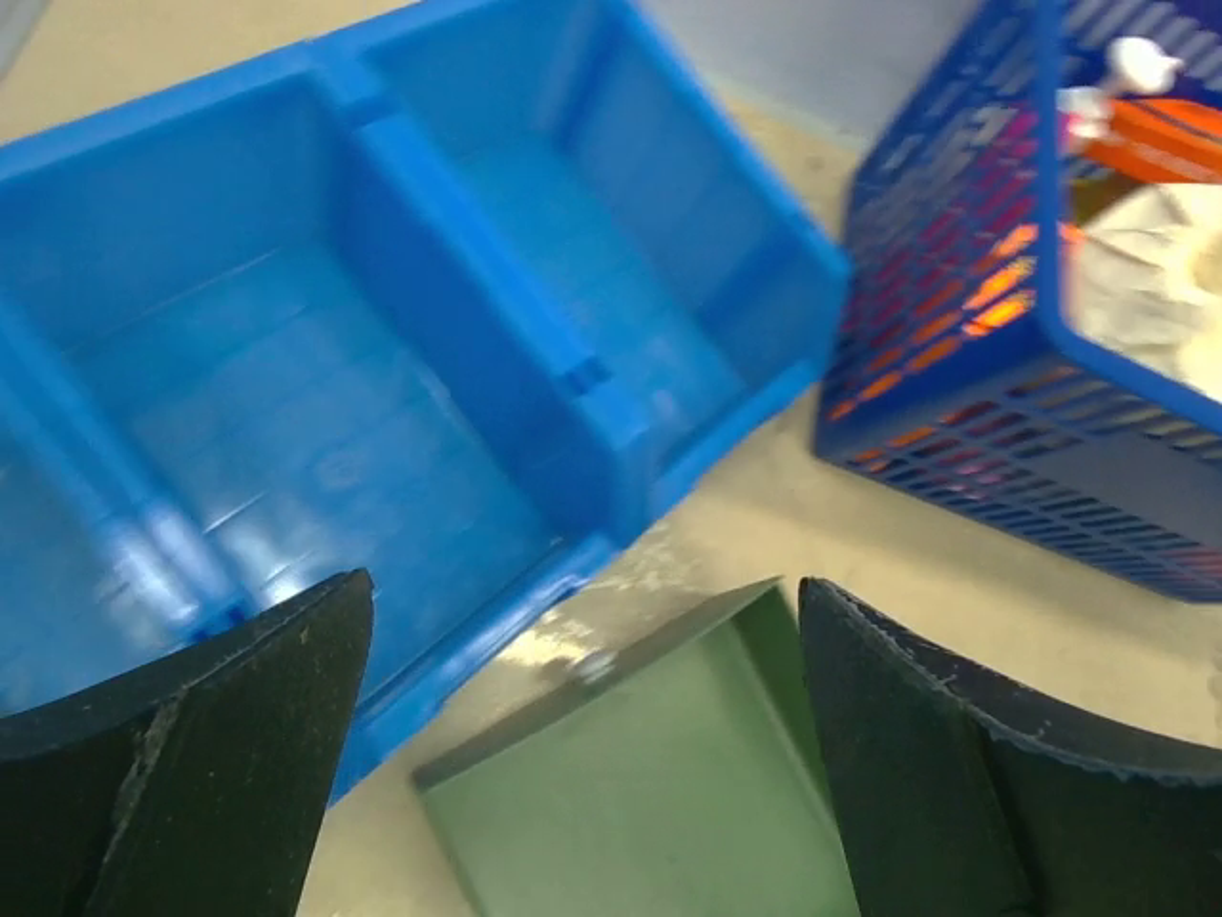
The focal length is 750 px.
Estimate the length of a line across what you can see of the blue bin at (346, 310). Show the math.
Real size ≈ 24.0 cm
Edges: (107, 112), (536, 617)
Size in pixels = √((536 - 107)² + (617 - 112)²) = 663 px
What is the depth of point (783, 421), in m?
0.46
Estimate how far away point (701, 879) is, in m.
0.36
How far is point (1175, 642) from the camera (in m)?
0.52
